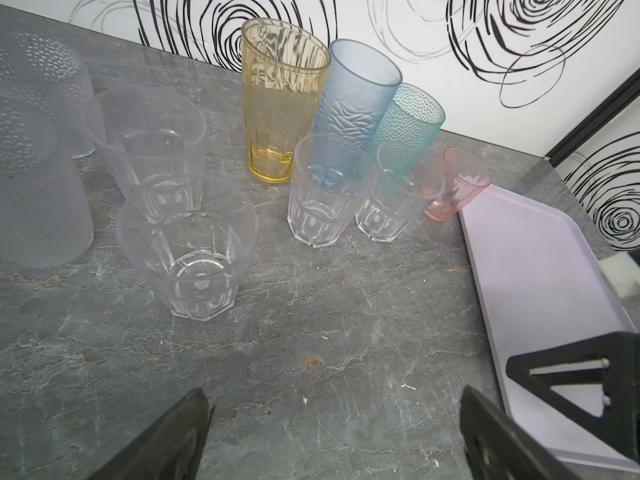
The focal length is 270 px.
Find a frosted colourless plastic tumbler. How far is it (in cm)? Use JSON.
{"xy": [19, 202], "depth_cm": 16.4}
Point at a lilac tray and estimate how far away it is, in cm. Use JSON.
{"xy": [548, 303], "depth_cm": 38.8}
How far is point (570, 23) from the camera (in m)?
0.49
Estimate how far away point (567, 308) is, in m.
0.39
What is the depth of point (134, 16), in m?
0.42
